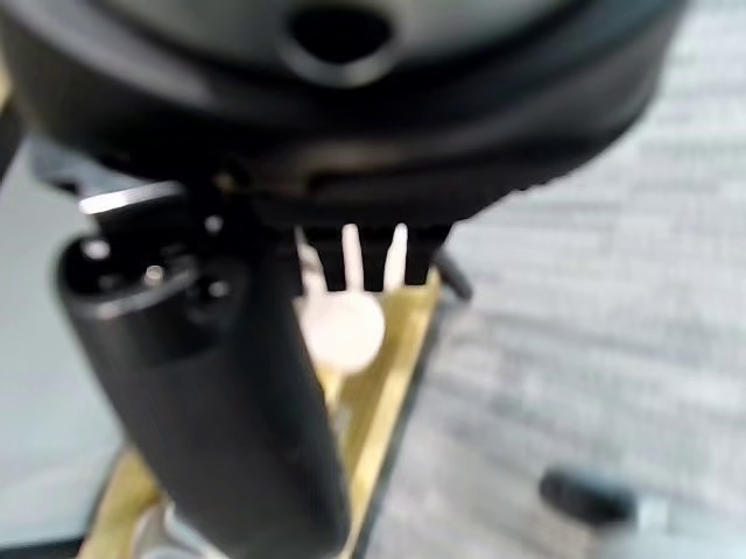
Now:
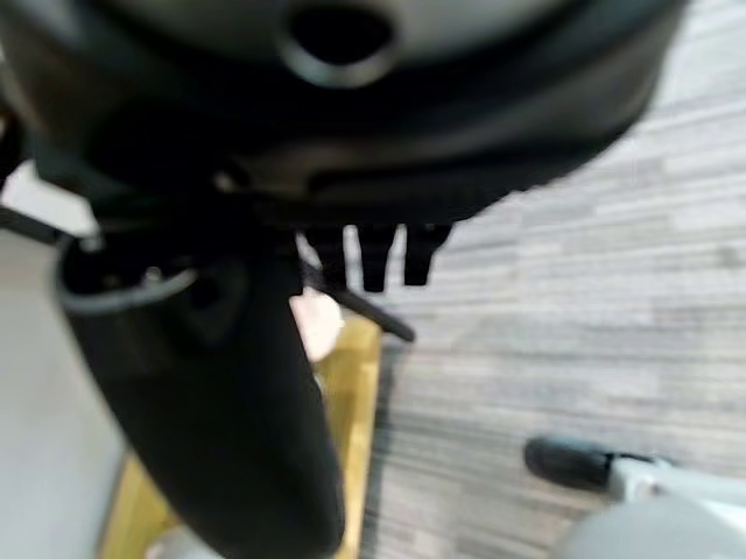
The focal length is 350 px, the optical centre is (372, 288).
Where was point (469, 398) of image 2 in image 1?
[521, 370]
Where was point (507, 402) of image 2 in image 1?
[565, 381]
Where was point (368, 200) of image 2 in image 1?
on the gripper
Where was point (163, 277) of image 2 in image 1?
on the gripper
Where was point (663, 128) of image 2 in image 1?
out of view
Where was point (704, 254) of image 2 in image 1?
out of view
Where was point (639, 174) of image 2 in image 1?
out of view
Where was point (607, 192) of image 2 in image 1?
[740, 169]
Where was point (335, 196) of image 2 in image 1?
on the gripper
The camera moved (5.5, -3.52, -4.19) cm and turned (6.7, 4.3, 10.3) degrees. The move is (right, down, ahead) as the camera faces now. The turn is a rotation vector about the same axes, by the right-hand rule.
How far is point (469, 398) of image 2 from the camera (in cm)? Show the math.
Match in image 1: (521, 370)
Lens distortion: small
Corrected for the turn = (521, 370) rotated by (-6.7, -4.3, -10.3) degrees = (511, 385)
Shift in x = 511 - 469 = 42 px
Pixels from centre = 511 - 372 = 139 px
Depth = (focal length * move right - pixels from centre * move ahead) / shift = (350 * 5.5 - 139 * (-4.19)) / 42 = (1925 - (-582.41)) / 42 = 2507.41 / 42 = 59.7 cm
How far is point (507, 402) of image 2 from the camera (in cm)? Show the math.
Match in image 1: (565, 381)
Lens distortion: small
Corrected for the turn = (565, 381) rotated by (-6.7, -4.3, -10.3) degrees = (554, 387)
Shift in x = 554 - 507 = 47 px
Pixels from centre = 554 - 372 = 182 px
Depth = (focal length * move right - pixels from centre * move ahead) / shift = (350 * 5.5 - 182 * (-4.19)) / 47 = (1925 - (-762.58)) / 47 = 2687.58 / 47 = 57.2 cm
